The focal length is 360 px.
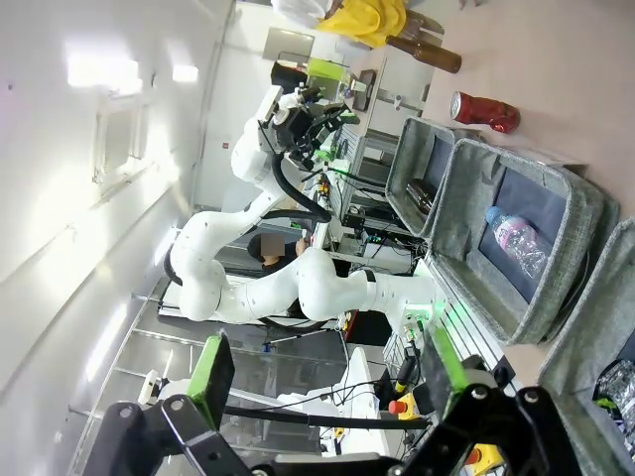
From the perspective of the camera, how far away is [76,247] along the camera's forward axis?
2414 millimetres

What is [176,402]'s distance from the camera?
103 mm

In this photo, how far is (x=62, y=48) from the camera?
1.63m

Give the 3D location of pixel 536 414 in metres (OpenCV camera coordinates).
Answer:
(0.070, 0.054, 0.090)

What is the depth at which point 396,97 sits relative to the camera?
2.11 m

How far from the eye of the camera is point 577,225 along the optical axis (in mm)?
315

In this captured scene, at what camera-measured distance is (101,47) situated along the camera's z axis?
2054mm

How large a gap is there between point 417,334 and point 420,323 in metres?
0.04

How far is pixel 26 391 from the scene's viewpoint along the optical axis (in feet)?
5.92

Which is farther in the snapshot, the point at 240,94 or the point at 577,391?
the point at 240,94

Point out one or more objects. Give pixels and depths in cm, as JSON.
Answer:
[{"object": "red can", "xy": [482, 112], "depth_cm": 53.1}]

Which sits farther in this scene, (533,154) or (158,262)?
(158,262)

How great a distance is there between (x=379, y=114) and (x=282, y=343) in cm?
280.9

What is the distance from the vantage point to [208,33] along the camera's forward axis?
13.668 ft

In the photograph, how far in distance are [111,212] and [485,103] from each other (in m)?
3.25

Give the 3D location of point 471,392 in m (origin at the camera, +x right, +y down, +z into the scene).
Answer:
(0.051, 0.049, 0.104)

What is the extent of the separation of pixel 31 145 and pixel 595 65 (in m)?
2.55

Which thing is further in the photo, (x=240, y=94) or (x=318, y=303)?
(x=240, y=94)
